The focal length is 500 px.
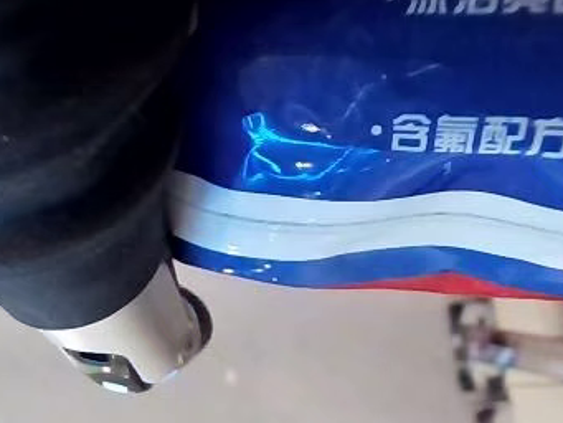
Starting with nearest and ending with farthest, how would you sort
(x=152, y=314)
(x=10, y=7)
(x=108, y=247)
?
(x=10, y=7) < (x=108, y=247) < (x=152, y=314)

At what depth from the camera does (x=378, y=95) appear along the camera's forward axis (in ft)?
0.23

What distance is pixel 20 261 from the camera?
0.06 m

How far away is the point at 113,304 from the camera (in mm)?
80

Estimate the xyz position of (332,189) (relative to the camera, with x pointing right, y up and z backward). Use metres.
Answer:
(0.007, 0.003, -0.075)

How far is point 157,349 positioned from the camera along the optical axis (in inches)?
3.79

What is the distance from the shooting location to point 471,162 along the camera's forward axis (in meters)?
0.07

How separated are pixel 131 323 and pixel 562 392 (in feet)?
3.35

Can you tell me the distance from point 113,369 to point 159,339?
0.039 ft

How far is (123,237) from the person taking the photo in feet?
0.23

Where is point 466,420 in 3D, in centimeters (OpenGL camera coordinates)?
(38.2, -43.7, -106.2)

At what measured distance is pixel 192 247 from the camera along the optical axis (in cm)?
8.5

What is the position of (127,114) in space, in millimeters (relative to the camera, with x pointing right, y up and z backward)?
(-19, 12, -59)

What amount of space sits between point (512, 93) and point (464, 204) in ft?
0.05

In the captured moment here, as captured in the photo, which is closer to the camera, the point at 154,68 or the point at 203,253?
the point at 154,68

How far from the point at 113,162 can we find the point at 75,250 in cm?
1.3

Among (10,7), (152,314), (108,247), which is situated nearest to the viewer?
(10,7)

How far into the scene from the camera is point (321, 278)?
88mm

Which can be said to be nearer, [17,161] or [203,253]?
[17,161]

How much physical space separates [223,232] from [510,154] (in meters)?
0.04

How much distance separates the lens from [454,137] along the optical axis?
2.79 inches

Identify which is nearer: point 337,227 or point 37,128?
point 37,128

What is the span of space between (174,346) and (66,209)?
0.154ft
